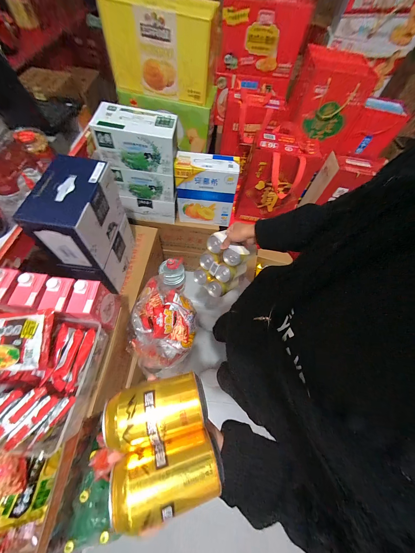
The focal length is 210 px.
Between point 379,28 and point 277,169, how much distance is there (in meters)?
0.840

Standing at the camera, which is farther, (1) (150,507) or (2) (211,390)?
(2) (211,390)

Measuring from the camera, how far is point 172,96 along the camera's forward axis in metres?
0.952

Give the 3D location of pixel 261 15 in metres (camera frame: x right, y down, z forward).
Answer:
(0.244, -1.178, 0.930)

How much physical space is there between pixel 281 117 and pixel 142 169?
739 mm

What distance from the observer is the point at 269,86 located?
1.165 metres

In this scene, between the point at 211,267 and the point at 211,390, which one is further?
the point at 211,390

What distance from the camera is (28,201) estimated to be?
54.5 centimetres

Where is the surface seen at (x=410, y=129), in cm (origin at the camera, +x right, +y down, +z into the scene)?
(175.4, -126.8, 178.0)

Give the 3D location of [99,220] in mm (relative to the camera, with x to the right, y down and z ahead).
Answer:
(-336, -175, 641)

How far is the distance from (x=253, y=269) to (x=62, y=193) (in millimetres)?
869

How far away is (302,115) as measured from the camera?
39.95 inches

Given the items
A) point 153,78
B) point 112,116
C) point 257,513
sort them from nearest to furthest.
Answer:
point 257,513, point 112,116, point 153,78

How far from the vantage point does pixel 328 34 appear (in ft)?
3.445

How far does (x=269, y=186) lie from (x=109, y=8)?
853mm

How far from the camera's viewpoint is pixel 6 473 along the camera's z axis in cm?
50.8

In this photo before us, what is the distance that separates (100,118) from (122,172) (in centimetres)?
18.5

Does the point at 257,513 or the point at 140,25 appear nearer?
the point at 257,513

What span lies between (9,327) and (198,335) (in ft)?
3.218

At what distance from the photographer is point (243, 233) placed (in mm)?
531

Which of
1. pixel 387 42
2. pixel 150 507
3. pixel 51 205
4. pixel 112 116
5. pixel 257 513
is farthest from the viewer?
pixel 387 42

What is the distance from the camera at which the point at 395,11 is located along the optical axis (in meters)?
0.919

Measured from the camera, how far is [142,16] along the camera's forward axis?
2.424 ft
